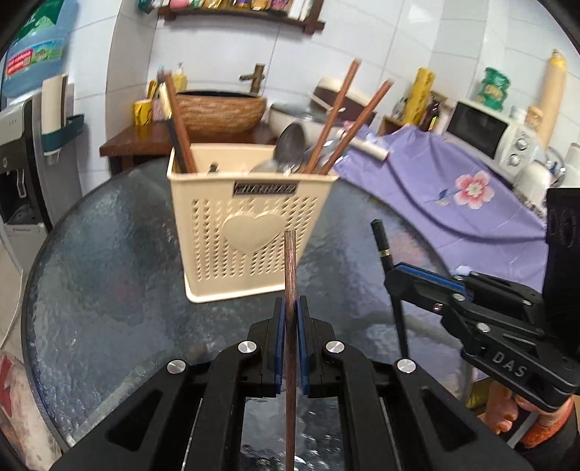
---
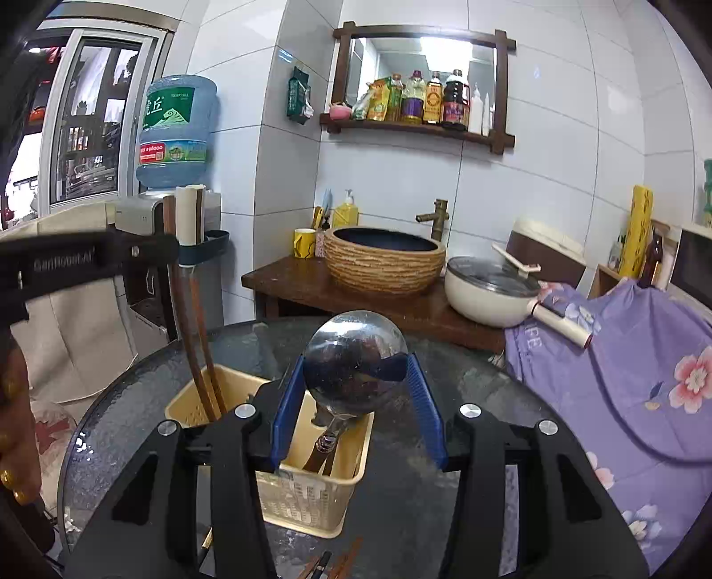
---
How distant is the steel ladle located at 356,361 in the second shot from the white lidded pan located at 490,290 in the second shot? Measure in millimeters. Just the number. 586
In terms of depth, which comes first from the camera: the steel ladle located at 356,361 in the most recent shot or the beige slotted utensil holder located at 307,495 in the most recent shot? steel ladle
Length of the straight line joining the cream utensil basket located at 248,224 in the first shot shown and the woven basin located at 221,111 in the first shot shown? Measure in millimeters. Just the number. 599
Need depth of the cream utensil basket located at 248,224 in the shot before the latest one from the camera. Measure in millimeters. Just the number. 195
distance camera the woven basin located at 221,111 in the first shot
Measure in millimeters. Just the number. 624
